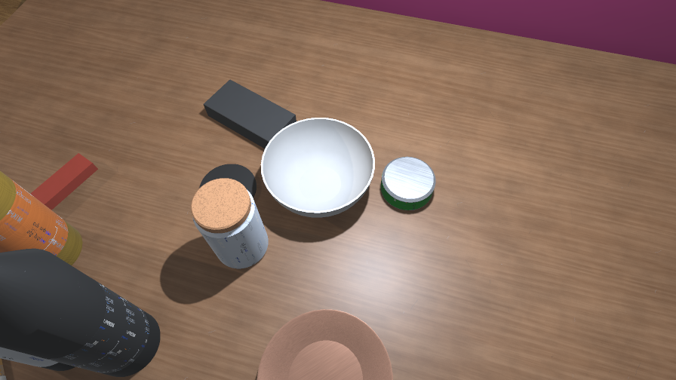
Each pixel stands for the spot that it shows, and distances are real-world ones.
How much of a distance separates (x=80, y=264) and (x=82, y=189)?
0.445 feet

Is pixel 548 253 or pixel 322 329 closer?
pixel 322 329

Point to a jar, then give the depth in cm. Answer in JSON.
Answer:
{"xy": [229, 222], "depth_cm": 52.5}

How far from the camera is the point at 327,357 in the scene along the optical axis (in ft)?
1.878

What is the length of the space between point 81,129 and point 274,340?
0.534 meters

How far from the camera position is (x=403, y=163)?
68.8cm

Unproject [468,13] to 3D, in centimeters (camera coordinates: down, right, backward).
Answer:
(-36.0, 26.5, -87.2)

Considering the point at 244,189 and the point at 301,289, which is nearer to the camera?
the point at 244,189

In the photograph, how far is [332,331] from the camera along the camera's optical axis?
58.4 centimetres

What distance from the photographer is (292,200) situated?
68.1cm

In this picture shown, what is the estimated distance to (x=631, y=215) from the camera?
0.675 meters

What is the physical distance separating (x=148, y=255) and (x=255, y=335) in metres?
0.212

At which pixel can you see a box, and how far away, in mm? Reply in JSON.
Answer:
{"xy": [247, 113], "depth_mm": 747}

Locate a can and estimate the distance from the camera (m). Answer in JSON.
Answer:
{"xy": [407, 183], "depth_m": 0.669}

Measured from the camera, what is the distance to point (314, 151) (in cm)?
72.7

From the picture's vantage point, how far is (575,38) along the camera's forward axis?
0.850 meters

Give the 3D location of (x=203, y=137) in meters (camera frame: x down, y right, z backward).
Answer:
(-0.094, -0.240, -0.764)

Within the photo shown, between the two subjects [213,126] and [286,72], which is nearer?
[213,126]

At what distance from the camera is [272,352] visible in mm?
563

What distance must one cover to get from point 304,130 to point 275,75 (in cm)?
19.5

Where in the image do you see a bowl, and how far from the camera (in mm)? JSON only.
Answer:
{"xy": [318, 167], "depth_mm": 724}
